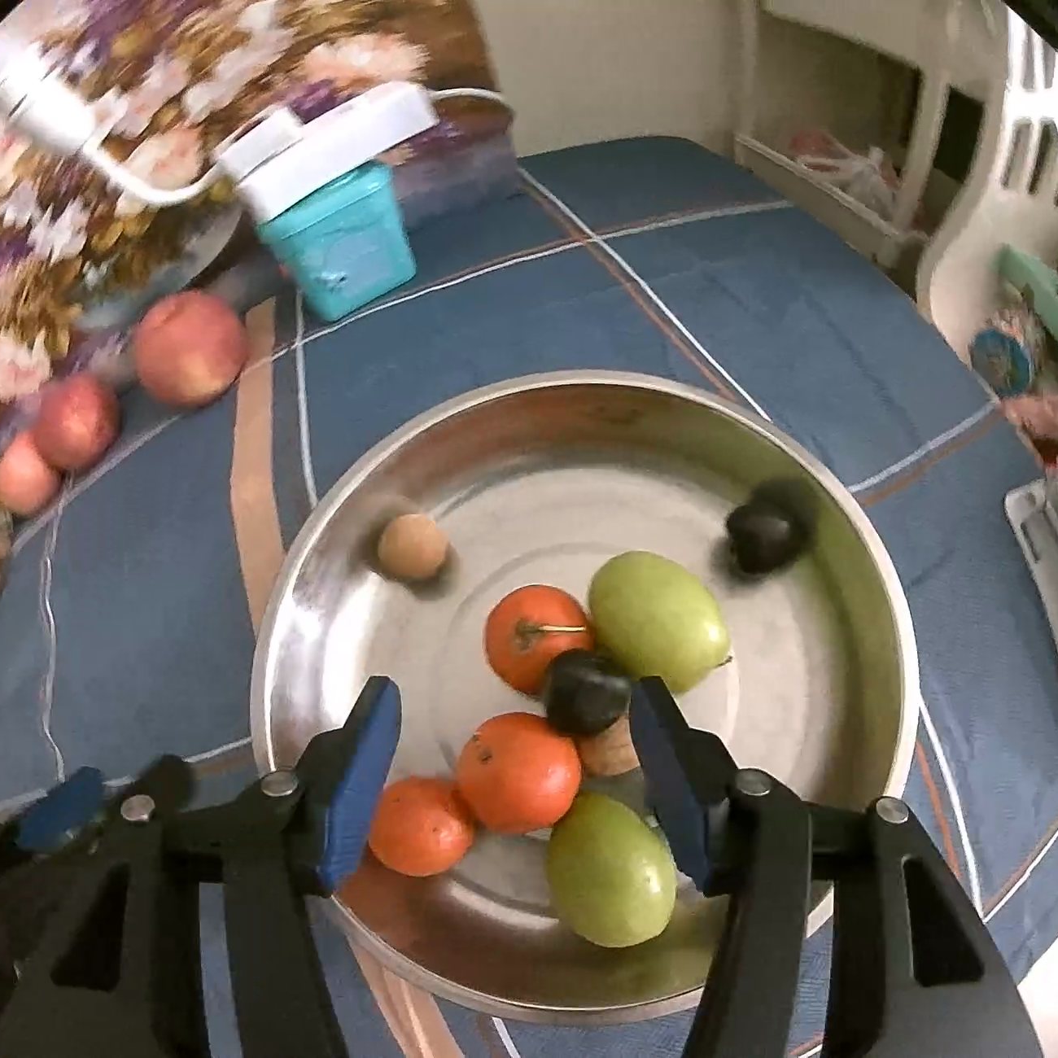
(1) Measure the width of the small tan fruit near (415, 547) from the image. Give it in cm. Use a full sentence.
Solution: The breadth of the small tan fruit near (415, 547) is about 2.8 cm.
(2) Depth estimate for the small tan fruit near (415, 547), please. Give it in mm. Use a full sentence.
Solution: Looking through the camera, the small tan fruit near (415, 547) is about 183 mm away.
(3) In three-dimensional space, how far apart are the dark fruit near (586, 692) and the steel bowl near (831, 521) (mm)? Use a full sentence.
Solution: The steel bowl near (831, 521) lies at a distance from the dark fruit near (586, 692) of about 105 mm.
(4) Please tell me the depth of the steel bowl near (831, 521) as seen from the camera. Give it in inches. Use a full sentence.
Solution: From the viewpoint of this photo, the steel bowl near (831, 521) is 5.9 in away.
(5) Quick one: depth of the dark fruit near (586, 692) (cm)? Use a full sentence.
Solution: The estimated depth of the dark fruit near (586, 692) from the camera is 13.1 cm.
